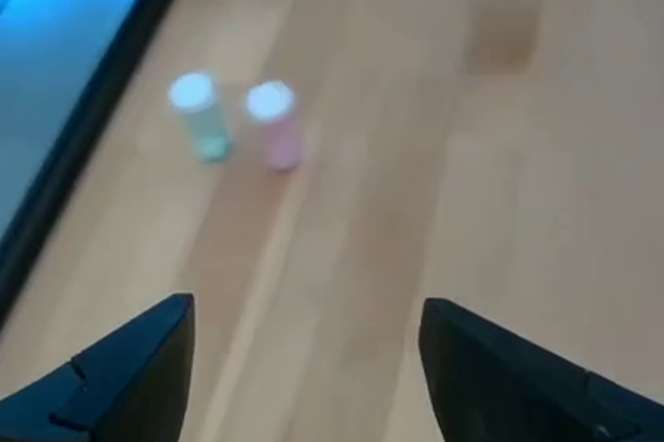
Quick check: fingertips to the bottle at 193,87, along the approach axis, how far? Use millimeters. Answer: That'd be 256 millimeters.
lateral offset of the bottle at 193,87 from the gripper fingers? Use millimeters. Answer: Estimate: 51 millimeters left.
